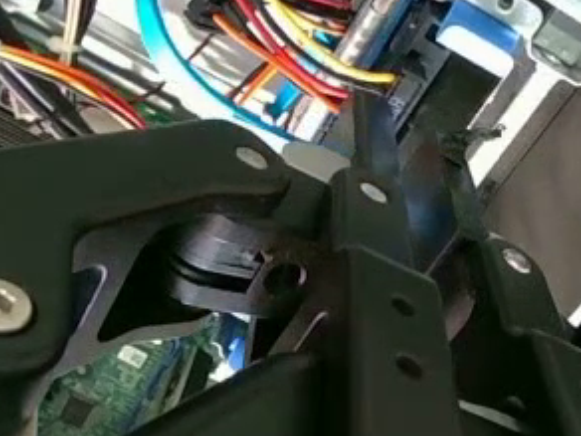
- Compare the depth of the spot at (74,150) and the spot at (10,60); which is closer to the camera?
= spot at (74,150)
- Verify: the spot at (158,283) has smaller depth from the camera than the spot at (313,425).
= No.
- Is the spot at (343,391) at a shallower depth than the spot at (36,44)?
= Yes.
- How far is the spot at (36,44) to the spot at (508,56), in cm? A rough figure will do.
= 24
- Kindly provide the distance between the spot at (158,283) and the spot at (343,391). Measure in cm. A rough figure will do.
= 4
